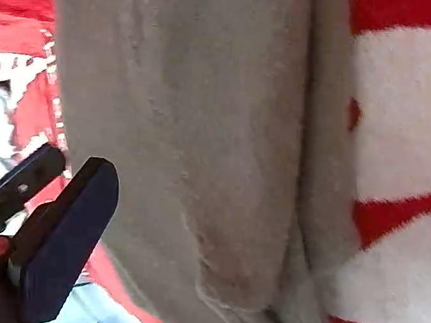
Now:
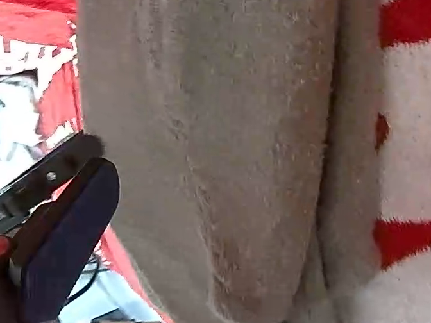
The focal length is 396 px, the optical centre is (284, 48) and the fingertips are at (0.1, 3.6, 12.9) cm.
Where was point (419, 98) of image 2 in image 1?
[389, 80]
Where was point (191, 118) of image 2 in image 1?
[175, 111]
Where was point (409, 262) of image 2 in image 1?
[387, 240]
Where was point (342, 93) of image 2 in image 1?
[318, 79]
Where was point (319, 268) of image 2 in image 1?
[301, 249]
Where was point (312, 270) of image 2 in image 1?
[295, 251]
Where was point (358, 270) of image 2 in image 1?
[339, 248]
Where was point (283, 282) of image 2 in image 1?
[267, 262]
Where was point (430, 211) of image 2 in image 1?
[405, 189]
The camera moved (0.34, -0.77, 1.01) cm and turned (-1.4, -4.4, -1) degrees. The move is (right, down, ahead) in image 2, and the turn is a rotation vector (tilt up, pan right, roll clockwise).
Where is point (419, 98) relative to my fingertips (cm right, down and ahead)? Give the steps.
In image 1: (389, 80)
Lens distortion: small
Without the rotation = (389, 80) rotated by (1.4, 4.4, 1) degrees = (422, 73)
Shift in y = 73 − 98 = -25 px
Pixels from centre = 73 − 48 = 25 px
Depth = (focal length × move down − pixels from centre × move ahead) ÷ shift = (396 × (-0.77) − 25 × 1.01) ÷ (-25) = (-304.92 − 25.25) ÷ (-25) = -330.17 ÷ (-25) = 13.2 cm
Right of the camera ≈ 4.7 cm
Down from the camera ≈ 1.8 cm
From the fingertips = (right, down, depth) − fingertips = (4.7, 1.8, 13.2) − (0.1, 3.6, 12.9) = (4.6, -1.8, 0.3) cm
Between the fingers? maybe
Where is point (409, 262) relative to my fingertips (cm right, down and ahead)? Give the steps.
In image 1: (387, 240)
Lens distortion: too large to triangulate
Depth by eye ≈ 13.3 cm
Right of the camera ≈ 4.9 cm
Down from the camera ≈ 8.4 cm
From the fingertips = (right, down, depth) − fingertips = (4.9, 8.4, 13.3) − (0.1, 3.6, 12.9) = (4.8, 4.8, 0.4) cm
Between the fingers? no
